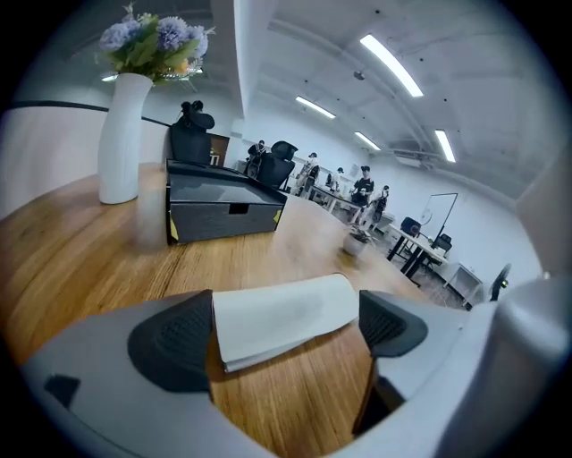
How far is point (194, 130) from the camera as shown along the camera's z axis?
2.812 feet

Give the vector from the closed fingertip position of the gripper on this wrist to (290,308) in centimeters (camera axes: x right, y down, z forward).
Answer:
(-0.4, 1.5, -0.3)

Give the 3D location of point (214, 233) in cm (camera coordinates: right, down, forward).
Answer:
(-10.9, 0.8, 19.2)

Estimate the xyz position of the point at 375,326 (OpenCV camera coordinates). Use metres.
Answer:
(0.062, 0.068, 0.071)

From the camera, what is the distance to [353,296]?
0.151m

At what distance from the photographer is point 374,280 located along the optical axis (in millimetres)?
243

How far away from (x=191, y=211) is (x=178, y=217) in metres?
0.019

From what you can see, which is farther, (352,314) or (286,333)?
(352,314)

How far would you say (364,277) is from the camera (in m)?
0.243

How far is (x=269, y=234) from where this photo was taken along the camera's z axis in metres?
0.270

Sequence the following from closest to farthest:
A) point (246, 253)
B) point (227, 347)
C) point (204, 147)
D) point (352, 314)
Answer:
point (227, 347)
point (352, 314)
point (246, 253)
point (204, 147)

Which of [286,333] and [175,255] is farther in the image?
[175,255]

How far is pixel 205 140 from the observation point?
1012mm

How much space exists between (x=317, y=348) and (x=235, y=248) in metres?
0.166

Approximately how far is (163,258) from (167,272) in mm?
23

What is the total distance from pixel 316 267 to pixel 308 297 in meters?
0.106

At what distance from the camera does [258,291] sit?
0.108 m

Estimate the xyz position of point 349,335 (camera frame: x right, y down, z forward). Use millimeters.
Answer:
(72, 122, 121)

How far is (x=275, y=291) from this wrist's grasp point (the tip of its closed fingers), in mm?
18

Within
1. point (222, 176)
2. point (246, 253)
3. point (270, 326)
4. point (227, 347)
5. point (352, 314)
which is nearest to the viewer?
point (227, 347)

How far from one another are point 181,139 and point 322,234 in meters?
1.222

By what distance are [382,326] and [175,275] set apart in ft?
0.629

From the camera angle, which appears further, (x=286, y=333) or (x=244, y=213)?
(x=244, y=213)

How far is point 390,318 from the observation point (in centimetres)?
6.0

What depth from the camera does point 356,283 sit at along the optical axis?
8.59 inches

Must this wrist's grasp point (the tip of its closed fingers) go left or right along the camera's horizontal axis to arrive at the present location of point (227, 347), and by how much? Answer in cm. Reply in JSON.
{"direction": "left", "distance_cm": 4.5}

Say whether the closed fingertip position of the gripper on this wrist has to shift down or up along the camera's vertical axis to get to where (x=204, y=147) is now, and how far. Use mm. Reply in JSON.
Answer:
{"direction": "up", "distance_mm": 814}
